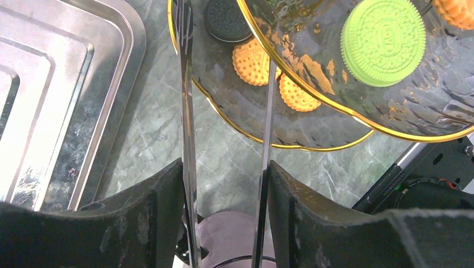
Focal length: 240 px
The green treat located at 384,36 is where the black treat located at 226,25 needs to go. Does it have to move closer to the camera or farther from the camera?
closer
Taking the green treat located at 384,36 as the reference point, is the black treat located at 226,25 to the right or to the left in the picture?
left
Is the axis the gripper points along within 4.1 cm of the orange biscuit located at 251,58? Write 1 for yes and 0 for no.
1
